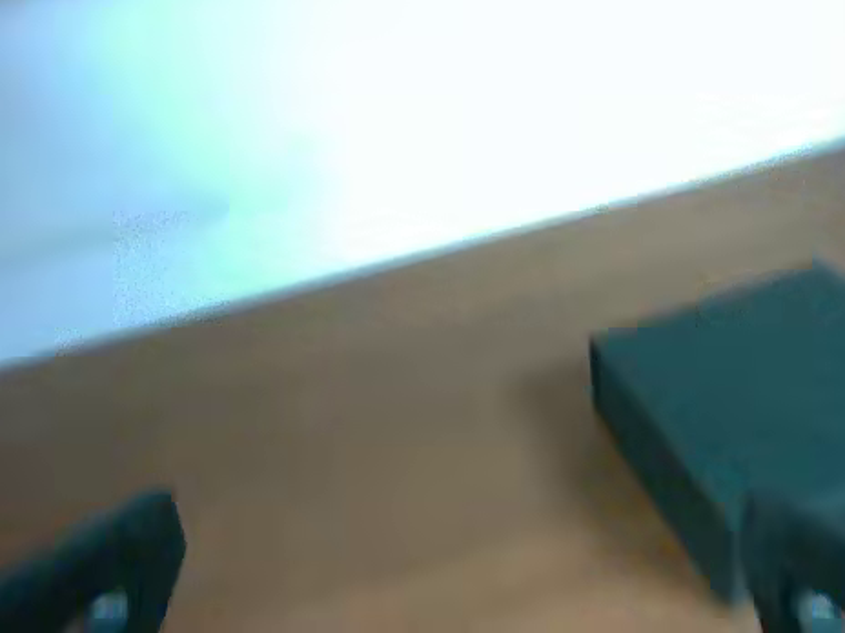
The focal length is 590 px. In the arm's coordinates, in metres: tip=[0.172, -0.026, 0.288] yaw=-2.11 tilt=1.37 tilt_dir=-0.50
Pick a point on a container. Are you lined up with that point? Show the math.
Container: at (809, 388)
Going straight down, the gripper lands: below the picture
Error right in the picture: about 0.186 m
Error up in the picture: about 0.209 m
Picture right, in the arm's axes = (cos(yaw), sin(yaw)) = (cos(-2.11), sin(-2.11)) = (-0.513, -0.858)
Picture up, in the arm's axes = (-sin(yaw), cos(yaw)) = (0.858, -0.513)
Move = error right * picture right + error up * picture up = 0.186 * (-0.513, -0.858) + 0.209 * (0.858, -0.513) = (0.084, -0.267) m
New position = tip + move = (0.172, -0.026) + (0.084, -0.267) = (0.256, -0.293) m
Length of the move = sqrt(0.084^2 + (-0.267)^2) = 0.280 m
Lined up (within 0.02 m)? 0.280 >= 0.02, so no
